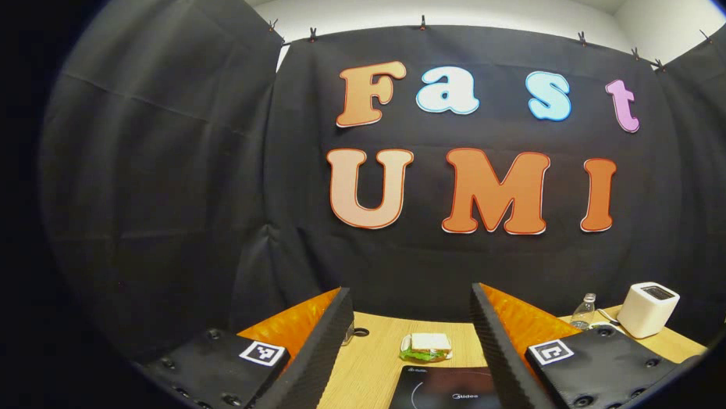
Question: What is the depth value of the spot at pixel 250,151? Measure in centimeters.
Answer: 87.7 centimeters

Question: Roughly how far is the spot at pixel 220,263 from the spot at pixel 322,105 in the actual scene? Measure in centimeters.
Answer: 78.2 centimeters

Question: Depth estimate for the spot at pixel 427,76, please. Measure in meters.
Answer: 0.788 meters

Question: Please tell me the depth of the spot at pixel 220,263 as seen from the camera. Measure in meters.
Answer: 0.713 meters

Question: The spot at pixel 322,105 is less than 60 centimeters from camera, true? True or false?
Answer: false

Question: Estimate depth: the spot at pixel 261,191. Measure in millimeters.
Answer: 951 millimeters

